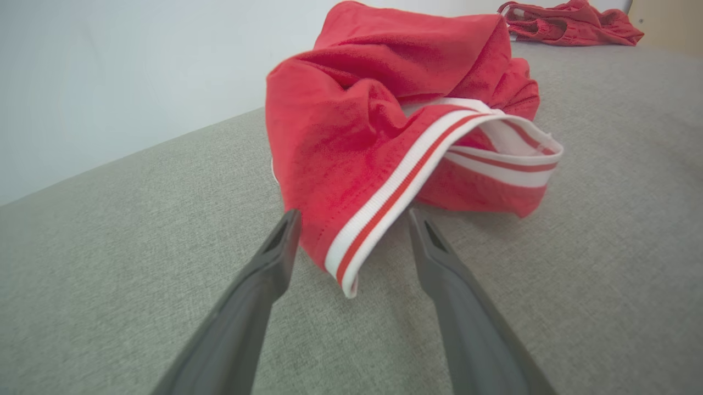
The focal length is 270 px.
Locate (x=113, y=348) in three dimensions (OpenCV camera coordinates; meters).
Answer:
(-0.129, 0.075, 0.136)

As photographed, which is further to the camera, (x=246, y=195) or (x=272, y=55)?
(x=272, y=55)

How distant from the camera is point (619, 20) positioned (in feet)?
1.181

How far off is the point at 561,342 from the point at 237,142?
0.300 meters

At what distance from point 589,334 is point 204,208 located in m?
0.248

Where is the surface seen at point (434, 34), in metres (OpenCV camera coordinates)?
(0.047, -0.101, 0.150)

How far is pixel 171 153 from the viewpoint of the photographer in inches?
11.35

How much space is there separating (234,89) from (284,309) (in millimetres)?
465

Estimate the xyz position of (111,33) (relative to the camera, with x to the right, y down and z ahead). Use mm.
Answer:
(-349, -254, 360)

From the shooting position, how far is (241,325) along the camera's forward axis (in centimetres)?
6.4

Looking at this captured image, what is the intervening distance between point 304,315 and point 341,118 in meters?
0.101

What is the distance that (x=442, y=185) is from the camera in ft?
0.495

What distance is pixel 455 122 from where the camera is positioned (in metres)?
0.109

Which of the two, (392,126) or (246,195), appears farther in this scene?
(246,195)

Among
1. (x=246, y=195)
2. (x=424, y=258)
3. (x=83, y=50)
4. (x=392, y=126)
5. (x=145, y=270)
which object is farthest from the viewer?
(x=83, y=50)

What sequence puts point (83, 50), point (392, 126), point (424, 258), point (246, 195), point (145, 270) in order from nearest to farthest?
point (424, 258) < point (392, 126) < point (145, 270) < point (246, 195) < point (83, 50)

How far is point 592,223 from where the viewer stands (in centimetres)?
16.1

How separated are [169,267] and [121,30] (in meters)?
0.419

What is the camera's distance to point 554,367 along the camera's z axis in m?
0.117

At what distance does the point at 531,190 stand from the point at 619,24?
0.459m

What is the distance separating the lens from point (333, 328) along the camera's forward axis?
0.439 ft

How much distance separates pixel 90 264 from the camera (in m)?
0.177

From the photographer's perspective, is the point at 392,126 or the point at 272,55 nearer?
the point at 392,126
